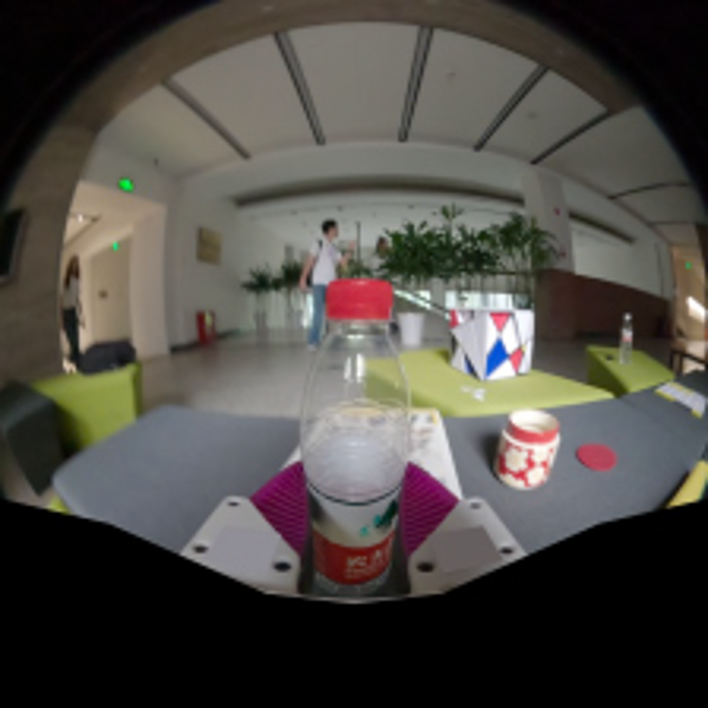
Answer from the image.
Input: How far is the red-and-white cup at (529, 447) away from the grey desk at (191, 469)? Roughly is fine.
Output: 500 millimetres
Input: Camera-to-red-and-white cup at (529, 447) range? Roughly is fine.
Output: 282 millimetres
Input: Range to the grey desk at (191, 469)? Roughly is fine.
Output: 364 millimetres
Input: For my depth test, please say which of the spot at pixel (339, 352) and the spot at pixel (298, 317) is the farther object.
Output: The spot at pixel (298, 317)
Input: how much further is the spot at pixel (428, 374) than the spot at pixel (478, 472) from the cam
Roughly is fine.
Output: 515 millimetres
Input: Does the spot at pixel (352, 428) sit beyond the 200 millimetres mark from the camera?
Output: No
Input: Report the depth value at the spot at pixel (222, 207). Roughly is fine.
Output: 4760 millimetres
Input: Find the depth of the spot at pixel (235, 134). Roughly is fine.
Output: 2563 millimetres
